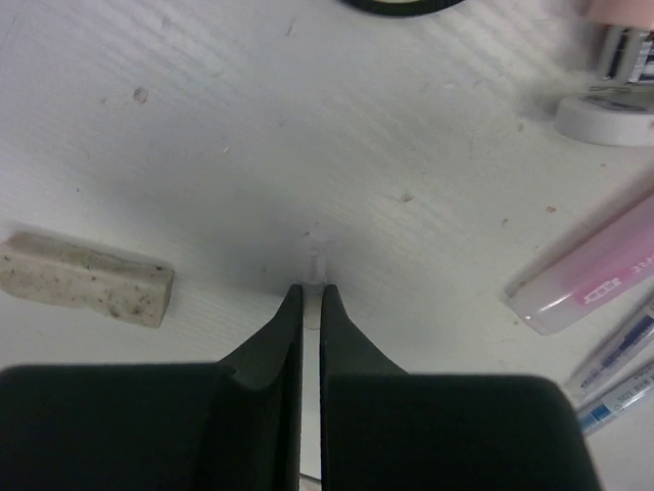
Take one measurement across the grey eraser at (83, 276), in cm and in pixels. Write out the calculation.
Real size ≈ 2.3 cm
Edge pixels: (76, 307), (91, 244)
Size in pixels = √((91 - 76)² + (307 - 244)²) = 65 px
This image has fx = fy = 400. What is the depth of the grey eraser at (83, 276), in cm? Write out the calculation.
Depth = focal length × real size / size in pixels = 400 × 2.3 / 65 = 14.2 cm
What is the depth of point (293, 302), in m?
0.13
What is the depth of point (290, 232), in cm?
13.7
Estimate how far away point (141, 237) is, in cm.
13.6
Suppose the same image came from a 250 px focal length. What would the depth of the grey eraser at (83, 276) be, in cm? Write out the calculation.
Depth = focal length × real size / size in pixels = 250 × 2.3 / 65 = 8.8 cm
